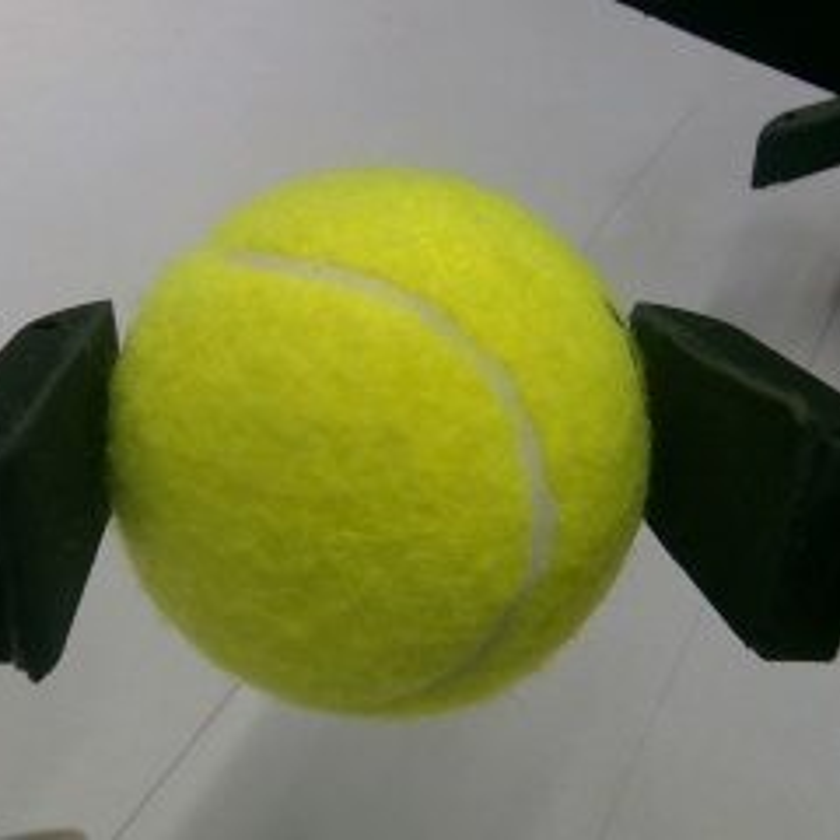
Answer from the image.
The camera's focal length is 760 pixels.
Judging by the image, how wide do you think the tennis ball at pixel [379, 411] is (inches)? 2.6 in
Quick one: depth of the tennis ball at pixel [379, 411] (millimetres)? 79 mm
